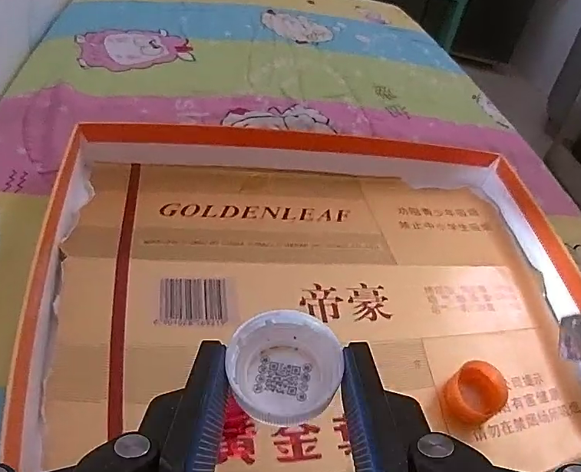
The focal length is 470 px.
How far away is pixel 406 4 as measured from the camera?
204.7cm

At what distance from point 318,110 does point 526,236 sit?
0.197m

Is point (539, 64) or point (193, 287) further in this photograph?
point (539, 64)

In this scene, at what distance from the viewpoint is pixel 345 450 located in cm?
19.0

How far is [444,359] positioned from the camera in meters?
0.233

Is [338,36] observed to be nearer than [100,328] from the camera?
No

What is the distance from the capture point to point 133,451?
0.078 meters

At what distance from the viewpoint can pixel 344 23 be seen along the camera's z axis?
0.582 metres

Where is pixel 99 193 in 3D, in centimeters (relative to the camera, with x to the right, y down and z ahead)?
(-11.5, -2.6, 26.9)

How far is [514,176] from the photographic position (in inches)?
12.61

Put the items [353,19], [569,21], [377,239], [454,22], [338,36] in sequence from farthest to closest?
[569,21], [454,22], [353,19], [338,36], [377,239]

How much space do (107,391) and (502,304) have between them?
8.82 inches

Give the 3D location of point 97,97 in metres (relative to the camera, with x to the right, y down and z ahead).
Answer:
(-0.155, -0.112, 0.349)

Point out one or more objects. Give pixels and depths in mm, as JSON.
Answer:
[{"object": "orange cap", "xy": [476, 391], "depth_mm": 216}, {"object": "orange-rimmed box lid", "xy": [298, 139], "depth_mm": 302}, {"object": "white bottle cap", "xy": [284, 377], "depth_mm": 121}]

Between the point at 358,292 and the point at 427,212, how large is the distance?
0.326ft

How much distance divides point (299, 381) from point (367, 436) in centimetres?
3.6

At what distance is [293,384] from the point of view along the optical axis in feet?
0.393

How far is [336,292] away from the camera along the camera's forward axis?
0.247 metres
